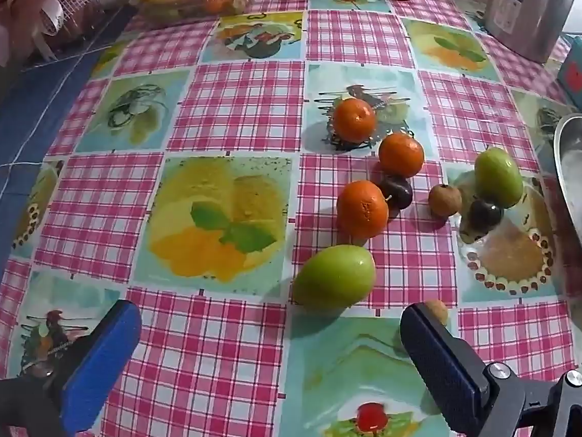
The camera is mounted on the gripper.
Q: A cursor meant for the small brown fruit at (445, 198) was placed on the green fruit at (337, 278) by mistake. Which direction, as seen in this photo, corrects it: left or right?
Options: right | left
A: right
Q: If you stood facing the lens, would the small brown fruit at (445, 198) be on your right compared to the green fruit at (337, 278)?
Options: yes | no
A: no
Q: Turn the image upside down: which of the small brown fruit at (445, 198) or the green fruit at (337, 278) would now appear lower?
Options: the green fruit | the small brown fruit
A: the small brown fruit
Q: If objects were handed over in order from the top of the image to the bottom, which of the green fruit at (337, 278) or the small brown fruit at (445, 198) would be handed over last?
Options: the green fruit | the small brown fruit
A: the green fruit
